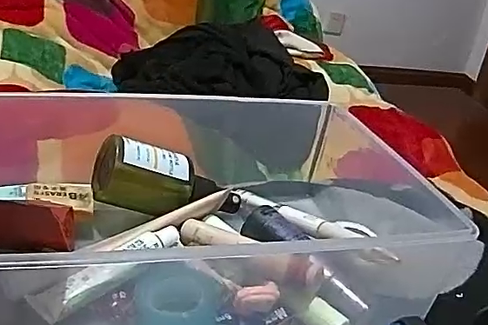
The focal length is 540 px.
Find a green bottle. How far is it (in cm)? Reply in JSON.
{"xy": [137, 175], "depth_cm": 30.1}
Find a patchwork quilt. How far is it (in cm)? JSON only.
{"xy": [40, 6], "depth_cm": 79.3}
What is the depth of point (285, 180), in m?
0.373
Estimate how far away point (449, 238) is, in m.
0.220
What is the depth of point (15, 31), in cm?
73.9
